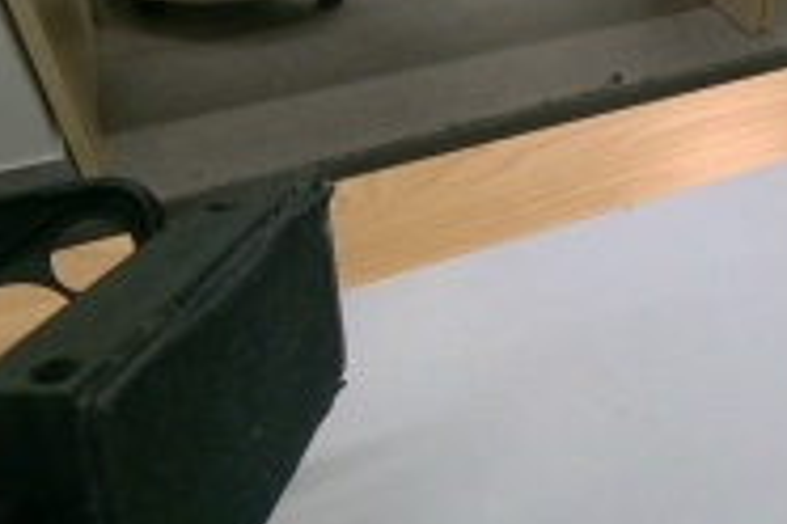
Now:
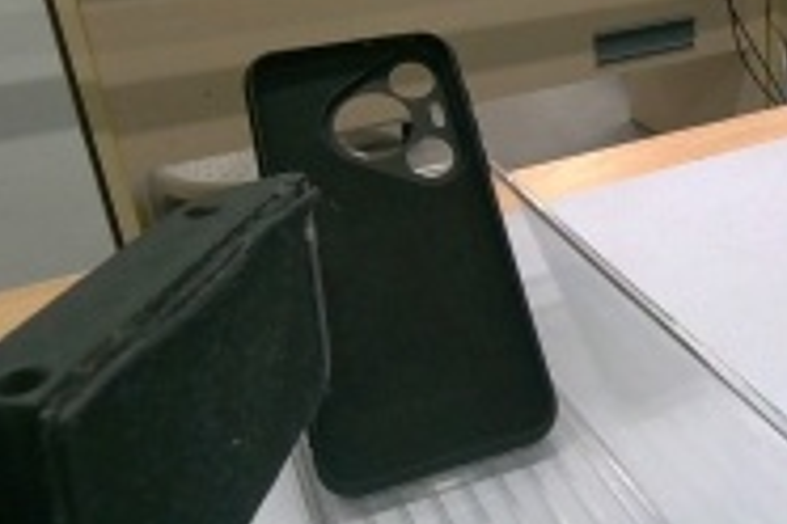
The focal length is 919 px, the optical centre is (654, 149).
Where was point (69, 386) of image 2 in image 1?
on the gripper
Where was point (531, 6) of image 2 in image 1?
out of view
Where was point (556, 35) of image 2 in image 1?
out of view
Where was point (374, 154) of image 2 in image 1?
hidden
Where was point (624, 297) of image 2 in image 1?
out of view
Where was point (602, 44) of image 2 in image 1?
out of view
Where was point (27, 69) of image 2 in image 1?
out of view
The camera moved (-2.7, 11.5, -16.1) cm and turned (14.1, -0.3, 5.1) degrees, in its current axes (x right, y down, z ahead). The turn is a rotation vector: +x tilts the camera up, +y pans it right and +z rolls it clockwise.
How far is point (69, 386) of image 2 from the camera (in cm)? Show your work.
Match in image 1: it moves with the camera, so can't triangulate
Depth ≈ 5.6 cm
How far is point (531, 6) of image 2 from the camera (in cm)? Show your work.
Match in image 1: out of view, so can't triangulate
Depth ≈ 158.8 cm
